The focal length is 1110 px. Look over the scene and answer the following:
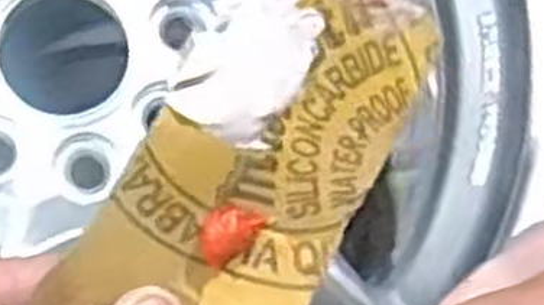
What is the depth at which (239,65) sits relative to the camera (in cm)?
26.3

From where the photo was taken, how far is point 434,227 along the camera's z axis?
1.573 feet

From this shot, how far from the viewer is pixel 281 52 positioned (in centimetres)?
26.9

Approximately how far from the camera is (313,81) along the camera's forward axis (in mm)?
280

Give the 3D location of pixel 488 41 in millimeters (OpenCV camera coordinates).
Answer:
(89, -46, 476)

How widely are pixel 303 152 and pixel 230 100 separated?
0.028 m

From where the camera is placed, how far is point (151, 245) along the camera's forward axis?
27.3 cm

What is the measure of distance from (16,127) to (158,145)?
19.3cm

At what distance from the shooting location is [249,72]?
0.265 m

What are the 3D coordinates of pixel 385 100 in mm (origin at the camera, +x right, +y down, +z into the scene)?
(29, -13, 291)

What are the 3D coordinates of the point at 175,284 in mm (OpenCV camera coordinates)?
(-24, 34, 283)

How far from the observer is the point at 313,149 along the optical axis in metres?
0.284

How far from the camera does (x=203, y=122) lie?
263 millimetres

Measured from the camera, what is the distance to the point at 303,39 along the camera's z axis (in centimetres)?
27.3

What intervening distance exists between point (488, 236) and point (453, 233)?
0.057ft
